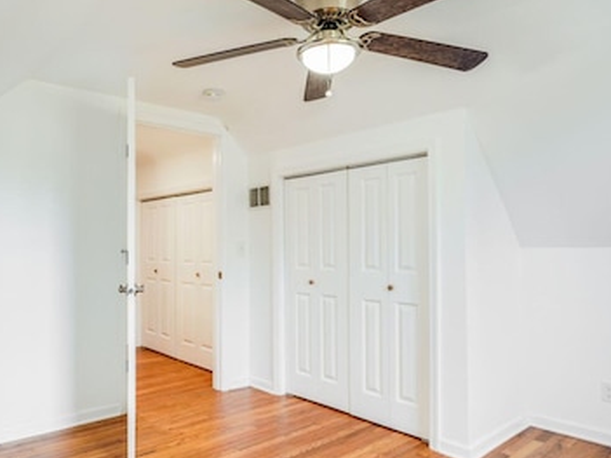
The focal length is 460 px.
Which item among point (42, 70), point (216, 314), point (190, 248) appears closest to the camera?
point (42, 70)

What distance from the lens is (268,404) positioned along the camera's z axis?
3456mm

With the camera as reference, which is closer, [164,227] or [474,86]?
[474,86]

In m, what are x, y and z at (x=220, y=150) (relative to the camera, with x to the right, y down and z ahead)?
(-0.73, -0.63, 3.82)

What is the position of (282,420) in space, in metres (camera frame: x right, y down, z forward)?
(-0.17, 1.34, 3.14)

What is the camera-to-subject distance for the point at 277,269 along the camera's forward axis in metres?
3.78

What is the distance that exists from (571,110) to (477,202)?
62 cm

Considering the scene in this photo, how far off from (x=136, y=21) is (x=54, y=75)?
935 mm

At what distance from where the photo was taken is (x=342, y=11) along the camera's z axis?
189 centimetres

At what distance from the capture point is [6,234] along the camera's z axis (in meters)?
2.59

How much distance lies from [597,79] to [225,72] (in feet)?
6.08

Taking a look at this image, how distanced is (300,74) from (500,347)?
2.10 metres

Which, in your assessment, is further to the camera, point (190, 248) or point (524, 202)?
point (190, 248)

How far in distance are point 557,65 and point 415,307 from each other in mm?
1456

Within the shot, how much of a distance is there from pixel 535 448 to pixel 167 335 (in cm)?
362

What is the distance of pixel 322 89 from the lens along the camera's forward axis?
2.23 meters

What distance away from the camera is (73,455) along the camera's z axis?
93.3 inches

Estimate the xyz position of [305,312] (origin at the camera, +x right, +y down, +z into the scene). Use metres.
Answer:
(-0.03, 0.67, 3.65)

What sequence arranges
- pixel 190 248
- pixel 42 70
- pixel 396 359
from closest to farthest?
pixel 42 70 → pixel 396 359 → pixel 190 248

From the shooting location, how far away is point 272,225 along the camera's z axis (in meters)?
3.83

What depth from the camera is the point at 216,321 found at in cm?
381

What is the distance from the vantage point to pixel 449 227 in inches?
114

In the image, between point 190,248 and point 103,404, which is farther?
point 190,248
